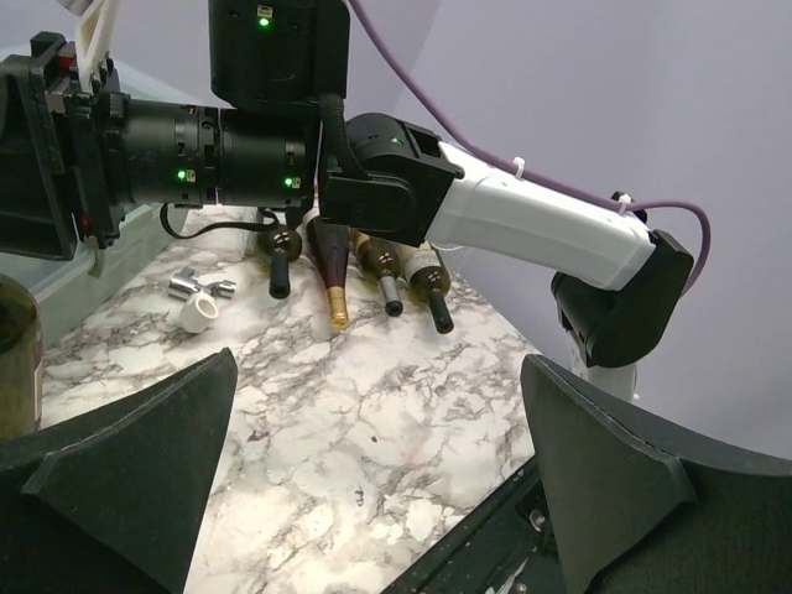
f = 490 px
the white cap at (199, 312) width estimate: 5.0 centimetres.
depth of the white cap at (199, 312): 57.5 centimetres.
point-to-point distance the white cap at (199, 312)–the wine bottle at (20, 321): 25.1 centimetres.
